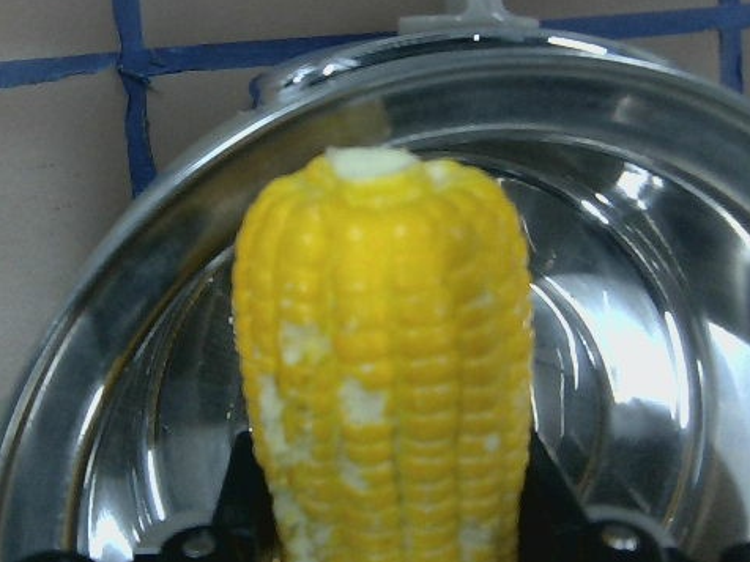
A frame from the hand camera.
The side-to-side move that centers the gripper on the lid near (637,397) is 9.7cm to the right.
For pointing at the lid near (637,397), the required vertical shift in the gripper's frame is down.
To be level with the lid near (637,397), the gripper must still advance 10.0cm.
